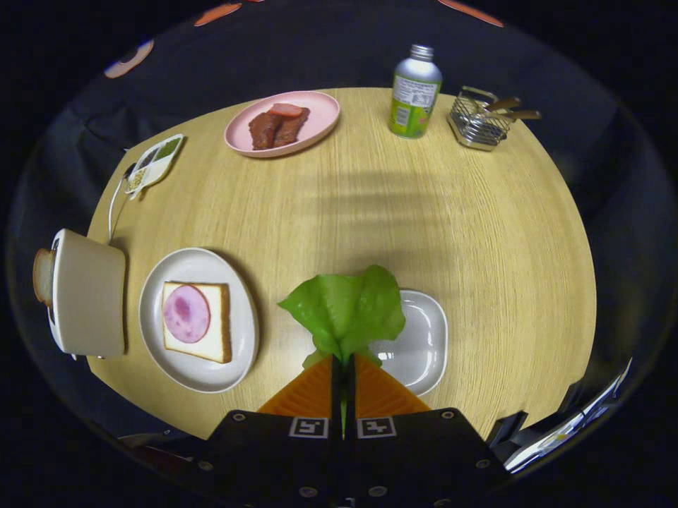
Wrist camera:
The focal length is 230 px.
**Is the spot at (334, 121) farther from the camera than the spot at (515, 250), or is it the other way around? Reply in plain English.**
I think the spot at (334, 121).

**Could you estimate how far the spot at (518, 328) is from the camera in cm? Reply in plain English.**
21.4 cm from the camera.

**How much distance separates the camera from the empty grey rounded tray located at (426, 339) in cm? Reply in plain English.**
Around 22.6 cm.

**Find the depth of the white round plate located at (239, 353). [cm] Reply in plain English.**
Its depth is about 23.5 cm.

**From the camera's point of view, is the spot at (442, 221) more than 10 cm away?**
Yes.

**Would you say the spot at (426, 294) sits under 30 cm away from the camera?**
Yes.

